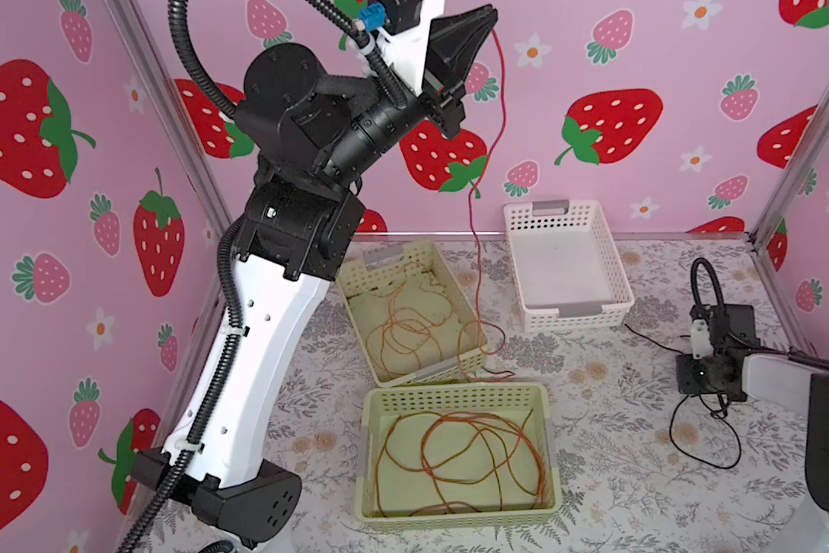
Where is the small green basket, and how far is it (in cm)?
(412, 318), 109.4 cm
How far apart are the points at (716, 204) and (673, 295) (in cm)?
24.4
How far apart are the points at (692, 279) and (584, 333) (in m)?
0.243
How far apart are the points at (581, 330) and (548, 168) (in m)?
0.341
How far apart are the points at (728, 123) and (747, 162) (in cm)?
11.7
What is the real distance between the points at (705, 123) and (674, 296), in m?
0.342
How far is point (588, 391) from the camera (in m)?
0.998
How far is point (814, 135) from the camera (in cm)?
105.1
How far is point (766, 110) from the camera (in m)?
1.044
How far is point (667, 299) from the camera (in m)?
1.130
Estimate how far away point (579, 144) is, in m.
1.090
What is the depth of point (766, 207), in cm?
121.4
